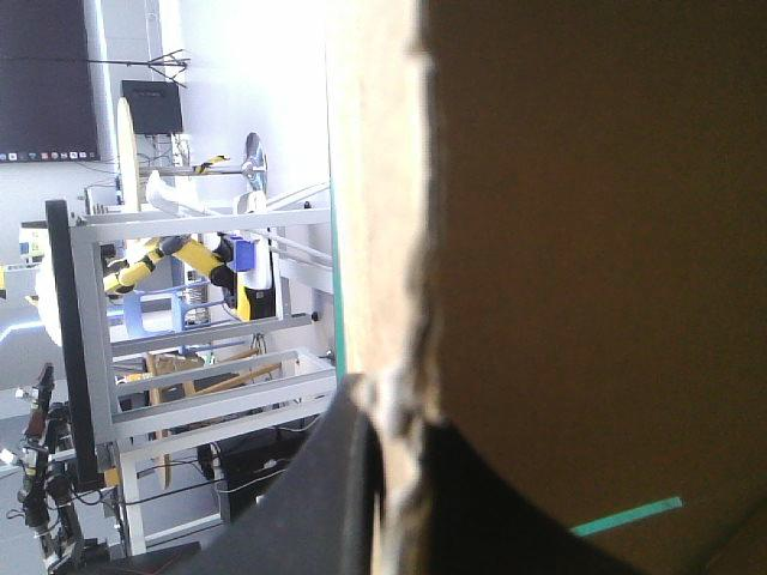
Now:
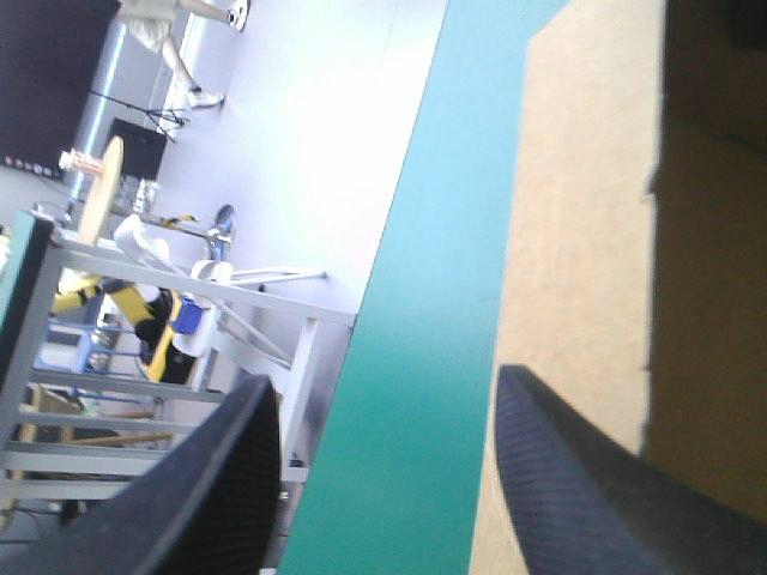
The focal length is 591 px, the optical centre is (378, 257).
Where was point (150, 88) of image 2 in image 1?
[143, 38]
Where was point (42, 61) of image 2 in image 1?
[34, 47]
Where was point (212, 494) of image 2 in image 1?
on the gripper
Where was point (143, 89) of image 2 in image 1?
[137, 41]
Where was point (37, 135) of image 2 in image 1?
[58, 122]
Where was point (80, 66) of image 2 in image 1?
[70, 39]
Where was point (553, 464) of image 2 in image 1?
on the gripper
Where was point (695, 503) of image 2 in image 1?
on the gripper
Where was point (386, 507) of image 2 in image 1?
hidden
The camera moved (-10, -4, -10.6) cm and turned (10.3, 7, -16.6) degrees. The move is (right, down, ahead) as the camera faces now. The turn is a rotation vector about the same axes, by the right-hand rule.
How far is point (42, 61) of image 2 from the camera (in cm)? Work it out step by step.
Same point in image 1: (34, 47)
Lens distortion: small
Without the rotation = (34, 47) rotated by (-10.3, -7, 16.6) degrees = (19, 50)
Disparity in x = 19 − 42 = -23 px
Pixels from centre = 19 − 378 = -359 px
Depth = (focal length × move right − pixels from centre × move ahead) ÷ disparity = (591 × (-10) − (-359) × (-10.6)) ÷ (-23) = (-5910 − 3805.4) ÷ (-23) = -9715.4 ÷ (-23) = 422.4 cm
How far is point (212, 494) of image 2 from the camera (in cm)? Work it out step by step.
Same point in image 1: it moves with the camera, so can't triangulate
Depth by eye ≈ 7.9 cm
